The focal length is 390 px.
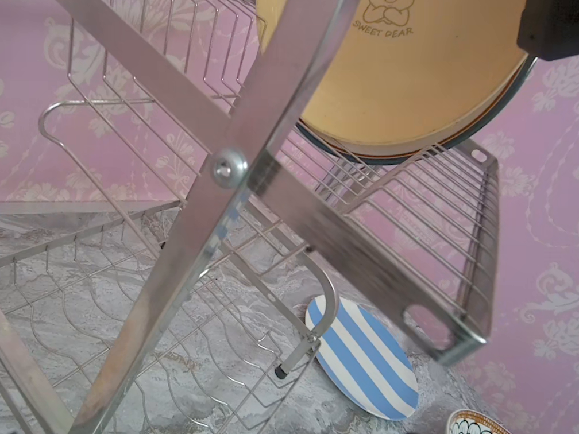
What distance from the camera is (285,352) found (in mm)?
545

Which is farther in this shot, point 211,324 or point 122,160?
point 122,160

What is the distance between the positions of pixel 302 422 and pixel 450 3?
16.57 inches

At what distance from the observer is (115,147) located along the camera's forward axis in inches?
20.22

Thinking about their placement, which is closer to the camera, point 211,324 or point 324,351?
point 211,324

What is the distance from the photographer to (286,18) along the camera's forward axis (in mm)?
99

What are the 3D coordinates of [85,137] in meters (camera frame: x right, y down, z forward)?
(-0.271, -0.100, 0.474)

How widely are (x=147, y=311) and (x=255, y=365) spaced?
1.306 ft

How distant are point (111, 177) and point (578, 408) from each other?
83.4cm

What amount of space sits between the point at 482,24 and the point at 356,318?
485 millimetres

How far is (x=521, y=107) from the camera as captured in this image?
0.781 m

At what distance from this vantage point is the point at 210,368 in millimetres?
447

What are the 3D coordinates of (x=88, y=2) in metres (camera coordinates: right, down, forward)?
(-0.065, -0.065, 0.117)

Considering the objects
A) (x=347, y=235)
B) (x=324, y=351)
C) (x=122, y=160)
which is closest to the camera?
(x=347, y=235)

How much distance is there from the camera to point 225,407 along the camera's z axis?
42.4cm

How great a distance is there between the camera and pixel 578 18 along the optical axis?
0.214m

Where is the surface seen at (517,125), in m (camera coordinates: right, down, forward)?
(0.384, -0.147, 0.783)

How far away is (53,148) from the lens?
452 millimetres

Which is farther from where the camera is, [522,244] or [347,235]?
[522,244]

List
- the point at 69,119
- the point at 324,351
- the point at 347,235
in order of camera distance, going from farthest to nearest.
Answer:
the point at 324,351 > the point at 69,119 > the point at 347,235

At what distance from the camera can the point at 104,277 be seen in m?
0.447

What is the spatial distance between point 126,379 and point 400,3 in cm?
31.0

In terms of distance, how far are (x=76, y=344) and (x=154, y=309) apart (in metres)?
0.317
